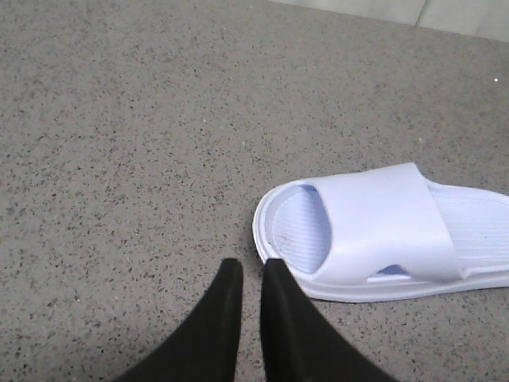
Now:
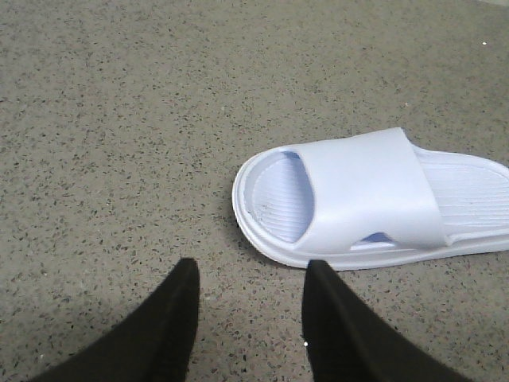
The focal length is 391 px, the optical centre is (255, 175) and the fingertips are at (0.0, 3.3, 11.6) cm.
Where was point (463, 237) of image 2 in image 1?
[478, 271]
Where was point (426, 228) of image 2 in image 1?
[441, 261]
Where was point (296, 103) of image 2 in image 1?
[313, 138]
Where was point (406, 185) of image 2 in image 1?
[420, 218]
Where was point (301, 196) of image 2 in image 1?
[319, 229]
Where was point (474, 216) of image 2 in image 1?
[488, 250]
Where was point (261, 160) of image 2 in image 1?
[280, 193]
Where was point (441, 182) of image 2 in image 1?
[455, 216]
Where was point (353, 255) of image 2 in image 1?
[370, 287]
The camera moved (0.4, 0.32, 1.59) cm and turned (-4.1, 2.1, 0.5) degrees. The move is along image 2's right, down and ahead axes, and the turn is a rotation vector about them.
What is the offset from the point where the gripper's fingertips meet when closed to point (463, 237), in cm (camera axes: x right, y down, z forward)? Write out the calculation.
In image 1: (478, 271)
Lens distortion: small
Without the rotation = (478, 271) rotated by (4.1, -2.1, -0.5) degrees = (457, 238)
Disparity in x = 457 − 463 = -6 px, too small to triangulate
Depth by eye ≈ 27.2 cm
Right of the camera ≈ 14.3 cm
Down from the camera ≈ 4.3 cm
From the fingertips = (right, down, depth) − fingertips = (14.3, 4.3, 27.2) − (0.0, 3.3, 11.6) = (14.3, 1.0, 15.6) cm
If I closed now, would that point be between the fingertips? no
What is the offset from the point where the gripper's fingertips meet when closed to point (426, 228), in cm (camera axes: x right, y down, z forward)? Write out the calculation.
In image 1: (441, 261)
Lens distortion: small
Without the rotation = (441, 261) rotated by (4.1, -2.1, -0.5) degrees = (422, 229)
Disparity in x = 422 − 426 = -4 px, too small to triangulate
Depth by eye ≈ 24.9 cm
Right of the camera = (x − centre x) × depth ÷ focal length = (426 − 255) × 24.9 ÷ 391 = 10.9 cm
Down from the camera = (y − centre y) × depth ÷ focal length = (228 − 175) × 24.9 ÷ 391 = 3.4 cm
From the fingertips = (right, down, depth) − fingertips = (10.9, 3.4, 24.9) − (0.0, 3.3, 11.6) = (10.9, 0.1, 13.3) cm
If I closed now, would that point be between the fingertips? no
